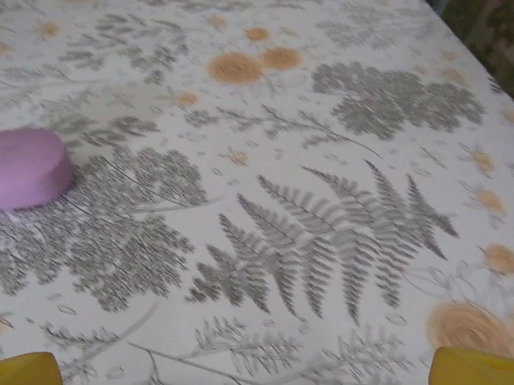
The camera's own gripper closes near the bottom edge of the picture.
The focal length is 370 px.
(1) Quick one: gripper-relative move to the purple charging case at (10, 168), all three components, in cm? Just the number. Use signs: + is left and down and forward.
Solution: (11.6, -2.0, 11.2)
